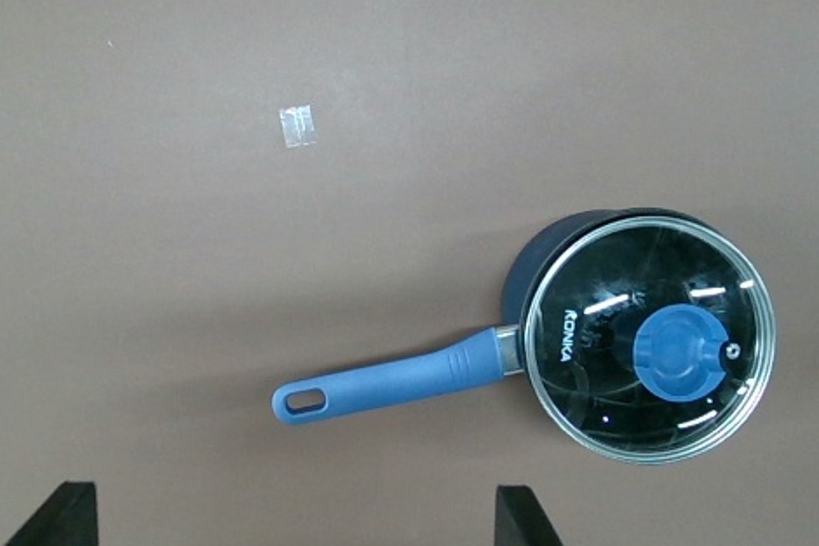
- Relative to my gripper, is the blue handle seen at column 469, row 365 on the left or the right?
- Right
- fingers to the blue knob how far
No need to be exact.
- 34 centimetres
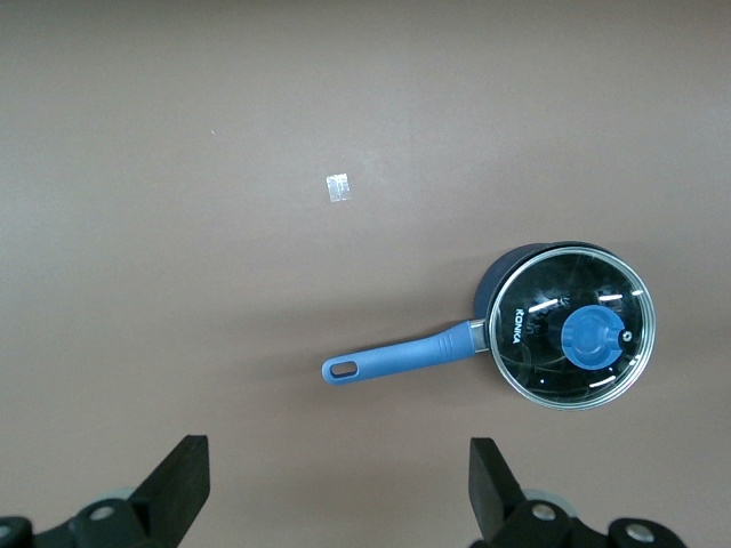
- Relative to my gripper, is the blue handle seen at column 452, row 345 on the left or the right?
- Right
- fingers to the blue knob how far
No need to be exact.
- 33 centimetres
